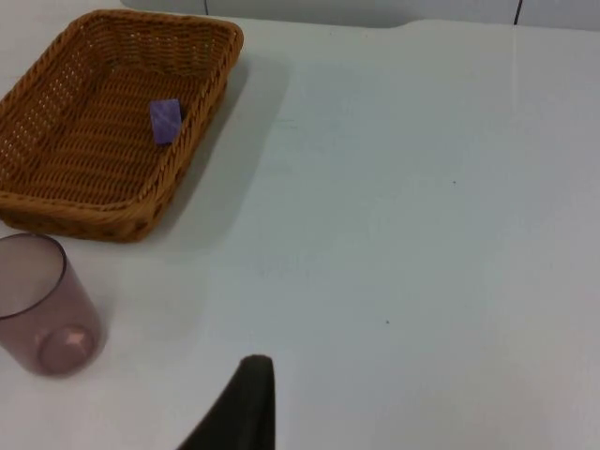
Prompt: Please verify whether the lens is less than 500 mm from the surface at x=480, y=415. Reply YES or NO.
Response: YES

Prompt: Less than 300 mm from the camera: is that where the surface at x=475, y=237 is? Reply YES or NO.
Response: NO

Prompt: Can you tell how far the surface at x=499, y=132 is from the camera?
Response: 573 mm

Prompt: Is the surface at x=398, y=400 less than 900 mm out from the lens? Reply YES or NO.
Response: YES

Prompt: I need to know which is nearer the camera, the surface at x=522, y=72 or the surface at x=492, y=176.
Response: the surface at x=492, y=176

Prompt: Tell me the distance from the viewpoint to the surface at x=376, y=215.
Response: 510 mm

